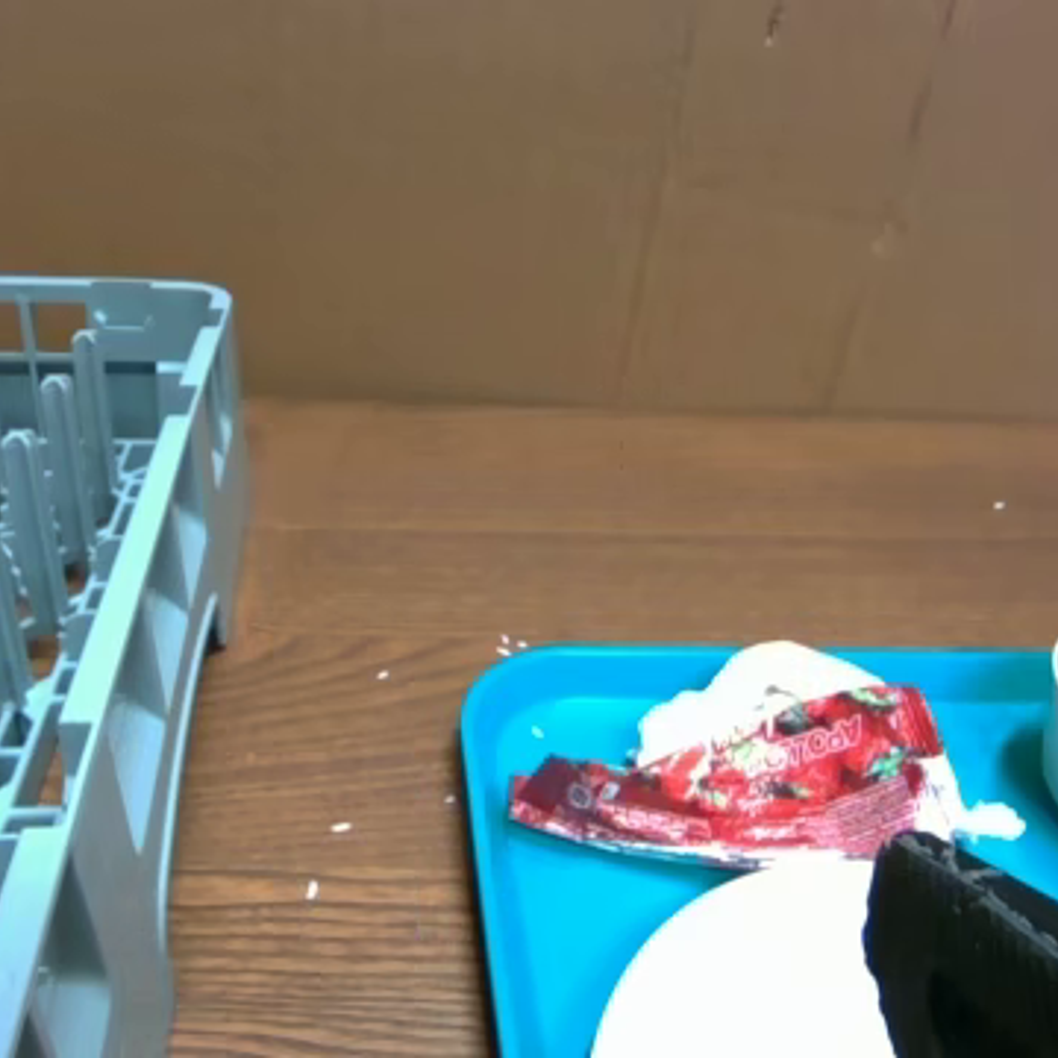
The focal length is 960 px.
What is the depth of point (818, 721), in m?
0.306
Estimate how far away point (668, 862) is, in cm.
30.1
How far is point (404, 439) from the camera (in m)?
0.570
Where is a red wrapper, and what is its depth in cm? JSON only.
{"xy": [783, 792], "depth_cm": 29.9}
